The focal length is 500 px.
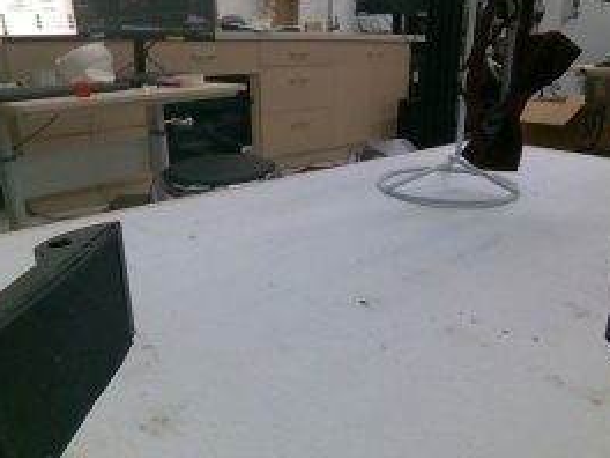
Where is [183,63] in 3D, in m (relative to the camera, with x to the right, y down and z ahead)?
(-0.638, -0.873, 2.644)

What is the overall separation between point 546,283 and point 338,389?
0.162m

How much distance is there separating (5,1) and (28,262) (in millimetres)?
1530

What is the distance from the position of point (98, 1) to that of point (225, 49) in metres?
1.069

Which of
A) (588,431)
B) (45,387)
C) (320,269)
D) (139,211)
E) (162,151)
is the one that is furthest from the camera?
(162,151)

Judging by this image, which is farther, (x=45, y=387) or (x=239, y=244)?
(x=239, y=244)

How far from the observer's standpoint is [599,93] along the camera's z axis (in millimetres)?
2316

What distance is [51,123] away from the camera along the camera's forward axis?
7.530 feet

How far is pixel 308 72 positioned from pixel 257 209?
9.331ft

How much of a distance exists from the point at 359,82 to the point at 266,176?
2216 millimetres

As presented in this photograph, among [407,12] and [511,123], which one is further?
[407,12]

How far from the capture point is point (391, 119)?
11.865 ft

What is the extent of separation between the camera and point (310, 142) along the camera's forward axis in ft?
10.814

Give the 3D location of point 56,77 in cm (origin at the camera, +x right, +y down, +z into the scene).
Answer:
(-86.4, -52.8, 175.3)

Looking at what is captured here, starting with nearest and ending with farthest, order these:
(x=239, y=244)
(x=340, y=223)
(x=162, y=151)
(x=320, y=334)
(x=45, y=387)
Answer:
(x=45, y=387), (x=320, y=334), (x=239, y=244), (x=340, y=223), (x=162, y=151)

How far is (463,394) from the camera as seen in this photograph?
208 mm

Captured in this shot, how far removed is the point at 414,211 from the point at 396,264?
0.376 ft

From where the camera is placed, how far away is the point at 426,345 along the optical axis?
24.2cm

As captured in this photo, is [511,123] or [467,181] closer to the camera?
[511,123]

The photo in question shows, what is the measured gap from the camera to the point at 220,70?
9.161 ft

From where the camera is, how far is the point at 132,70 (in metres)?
2.080

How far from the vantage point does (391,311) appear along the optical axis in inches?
10.71

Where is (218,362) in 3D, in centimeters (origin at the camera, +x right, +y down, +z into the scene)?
(-3.9, 6.1, 23.3)
